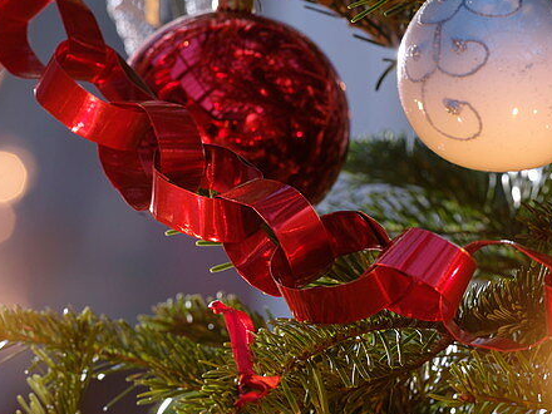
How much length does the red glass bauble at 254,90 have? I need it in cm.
8.7 cm.
